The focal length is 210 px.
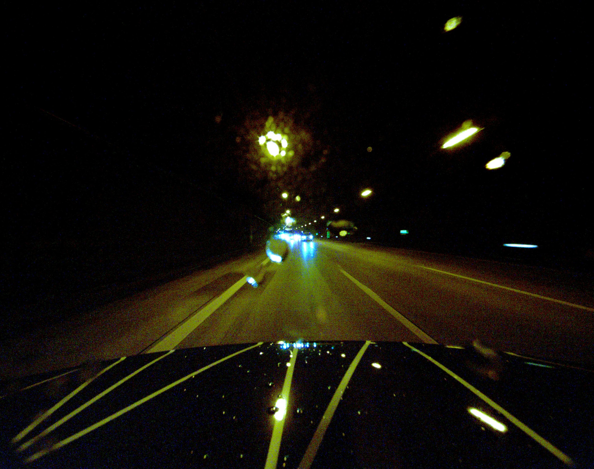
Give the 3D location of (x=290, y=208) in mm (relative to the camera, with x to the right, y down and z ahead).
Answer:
(-1152, -4172, 30317)

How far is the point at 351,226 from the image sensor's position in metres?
38.9

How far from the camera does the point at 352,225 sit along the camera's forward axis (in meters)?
38.1

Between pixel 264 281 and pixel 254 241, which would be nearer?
pixel 264 281

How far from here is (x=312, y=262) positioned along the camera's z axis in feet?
39.1

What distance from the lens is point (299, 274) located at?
28.4 feet

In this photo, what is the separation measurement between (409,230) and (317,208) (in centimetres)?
1394

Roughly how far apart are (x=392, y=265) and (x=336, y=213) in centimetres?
2590

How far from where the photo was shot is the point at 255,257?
1562cm

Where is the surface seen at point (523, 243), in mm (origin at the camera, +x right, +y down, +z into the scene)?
(10409, 308, 9624)

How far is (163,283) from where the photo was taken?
286 inches

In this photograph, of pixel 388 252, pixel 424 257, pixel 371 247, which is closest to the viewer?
pixel 424 257

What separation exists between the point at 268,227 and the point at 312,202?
20.2 m

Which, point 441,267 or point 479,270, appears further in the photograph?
point 441,267

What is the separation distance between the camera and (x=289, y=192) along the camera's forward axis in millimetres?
18821

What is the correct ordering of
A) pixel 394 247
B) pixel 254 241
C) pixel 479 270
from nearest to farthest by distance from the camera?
1. pixel 479 270
2. pixel 394 247
3. pixel 254 241

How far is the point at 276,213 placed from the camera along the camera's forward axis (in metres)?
34.7

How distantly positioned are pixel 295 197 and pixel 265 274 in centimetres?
1619

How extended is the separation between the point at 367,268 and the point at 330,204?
1968cm

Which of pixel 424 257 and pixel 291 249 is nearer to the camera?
pixel 424 257

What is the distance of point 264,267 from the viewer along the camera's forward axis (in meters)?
10.8

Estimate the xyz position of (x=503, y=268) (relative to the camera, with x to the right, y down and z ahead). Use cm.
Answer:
(836, 127, 850)

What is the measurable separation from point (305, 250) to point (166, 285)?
46.5 feet
